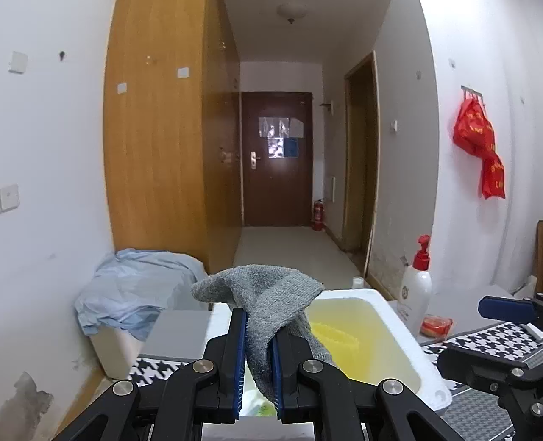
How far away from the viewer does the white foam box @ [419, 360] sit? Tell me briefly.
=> The distance between the lens and the white foam box @ [419, 360] is 0.159 metres.
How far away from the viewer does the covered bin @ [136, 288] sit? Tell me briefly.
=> The distance between the lens and the covered bin @ [136, 288] is 1.033 metres.
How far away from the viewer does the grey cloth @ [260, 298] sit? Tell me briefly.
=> The distance between the lens and the grey cloth @ [260, 298] is 0.111 metres.
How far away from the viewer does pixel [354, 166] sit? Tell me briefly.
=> The distance between the lens and pixel [354, 166] is 2.700 metres.
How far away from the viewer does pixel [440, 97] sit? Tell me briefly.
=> The distance between the lens and pixel [440, 97] is 1.120 metres.
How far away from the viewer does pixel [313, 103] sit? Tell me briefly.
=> The distance between the lens and pixel [313, 103] is 3.570 metres.
